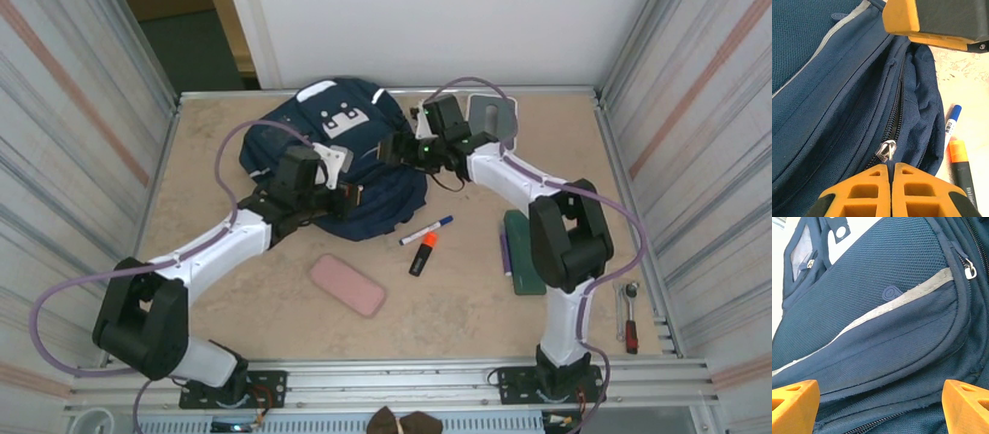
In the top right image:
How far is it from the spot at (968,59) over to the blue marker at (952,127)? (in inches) roughly 7.3 in
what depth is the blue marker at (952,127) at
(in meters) It's roughly 0.278 m from the lens.
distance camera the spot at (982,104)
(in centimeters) Estimated at 33.1 cm.
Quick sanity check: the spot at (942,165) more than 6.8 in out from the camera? Yes.
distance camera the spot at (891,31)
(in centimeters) I'd estimate 12.0 cm.
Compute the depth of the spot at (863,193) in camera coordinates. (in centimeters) Roughly 7.5 cm.
